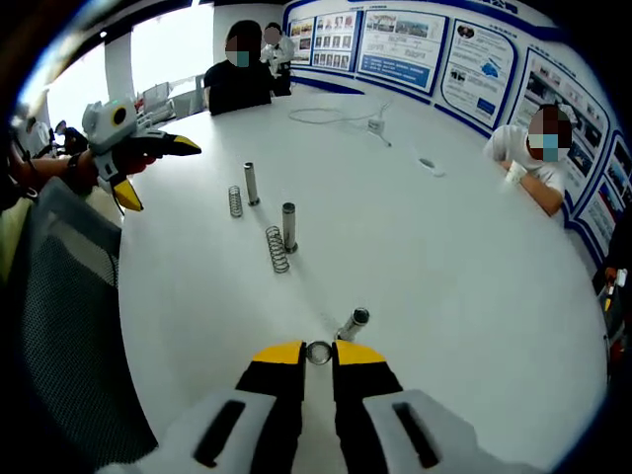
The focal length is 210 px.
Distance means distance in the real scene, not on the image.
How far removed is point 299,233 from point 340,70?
321.2cm

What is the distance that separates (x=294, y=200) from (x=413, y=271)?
17.2 centimetres

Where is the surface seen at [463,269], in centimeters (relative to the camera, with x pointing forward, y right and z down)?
(22.2, 18.7, 3.3)

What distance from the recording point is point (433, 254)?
234 millimetres

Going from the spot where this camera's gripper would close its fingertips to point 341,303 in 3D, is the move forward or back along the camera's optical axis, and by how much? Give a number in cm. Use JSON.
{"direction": "forward", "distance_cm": 6.1}

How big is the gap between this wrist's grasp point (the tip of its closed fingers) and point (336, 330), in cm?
4.7

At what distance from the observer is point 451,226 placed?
10.74 inches

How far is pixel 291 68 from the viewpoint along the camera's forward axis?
2986 millimetres

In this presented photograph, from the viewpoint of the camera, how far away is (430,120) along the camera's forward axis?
755mm

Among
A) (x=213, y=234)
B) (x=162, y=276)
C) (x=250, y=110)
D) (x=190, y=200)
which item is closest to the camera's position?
(x=162, y=276)

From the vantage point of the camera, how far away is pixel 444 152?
0.487m

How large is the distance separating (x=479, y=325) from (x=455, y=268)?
8.1cm

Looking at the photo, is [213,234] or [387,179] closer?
[213,234]

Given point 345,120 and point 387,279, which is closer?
point 387,279

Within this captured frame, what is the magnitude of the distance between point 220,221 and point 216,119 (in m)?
0.477

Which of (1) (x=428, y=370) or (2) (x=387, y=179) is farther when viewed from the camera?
(2) (x=387, y=179)

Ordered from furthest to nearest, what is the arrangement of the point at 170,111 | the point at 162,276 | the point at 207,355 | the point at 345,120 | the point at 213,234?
the point at 170,111 > the point at 345,120 > the point at 213,234 > the point at 162,276 > the point at 207,355

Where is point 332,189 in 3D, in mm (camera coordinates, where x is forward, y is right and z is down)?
(294, 18, -79)

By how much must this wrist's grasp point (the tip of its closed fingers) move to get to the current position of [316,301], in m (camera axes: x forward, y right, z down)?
(0.060, -0.007, -0.009)

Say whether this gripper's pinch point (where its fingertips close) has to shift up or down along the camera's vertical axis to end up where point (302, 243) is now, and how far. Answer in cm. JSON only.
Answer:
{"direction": "up", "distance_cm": 6.2}

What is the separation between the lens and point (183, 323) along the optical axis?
0.154 metres

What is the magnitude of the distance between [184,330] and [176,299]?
3.5 centimetres

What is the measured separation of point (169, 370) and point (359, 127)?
614 mm

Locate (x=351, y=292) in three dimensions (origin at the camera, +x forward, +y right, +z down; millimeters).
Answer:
(193, 30, 47)

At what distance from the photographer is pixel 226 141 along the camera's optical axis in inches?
15.29

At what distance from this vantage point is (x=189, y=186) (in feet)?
0.917

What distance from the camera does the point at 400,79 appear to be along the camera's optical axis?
65.91 inches
